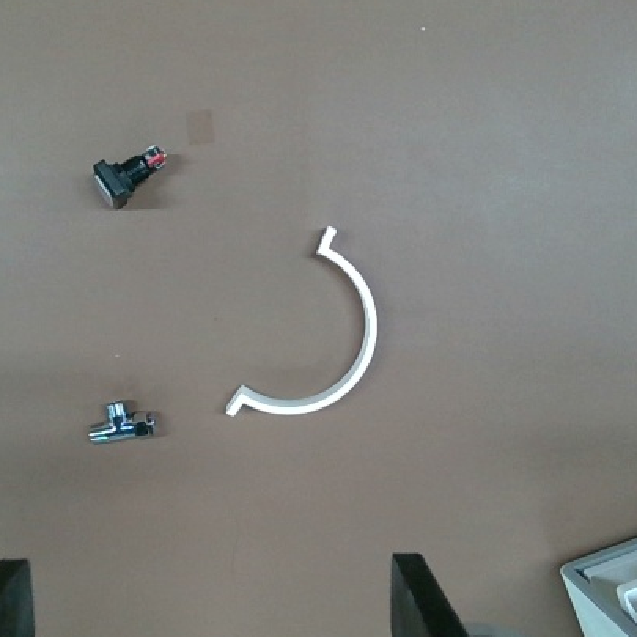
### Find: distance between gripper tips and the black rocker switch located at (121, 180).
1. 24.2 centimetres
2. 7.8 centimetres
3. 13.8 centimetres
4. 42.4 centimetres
4. 42.4 centimetres

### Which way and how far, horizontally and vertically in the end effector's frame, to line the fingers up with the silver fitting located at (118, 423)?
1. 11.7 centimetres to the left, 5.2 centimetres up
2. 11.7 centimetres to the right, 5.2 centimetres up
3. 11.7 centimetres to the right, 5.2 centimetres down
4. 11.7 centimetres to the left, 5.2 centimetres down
4. 11.7 centimetres to the left, 5.2 centimetres down

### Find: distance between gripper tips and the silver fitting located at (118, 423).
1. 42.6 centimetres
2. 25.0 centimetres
1. 42.6 centimetres

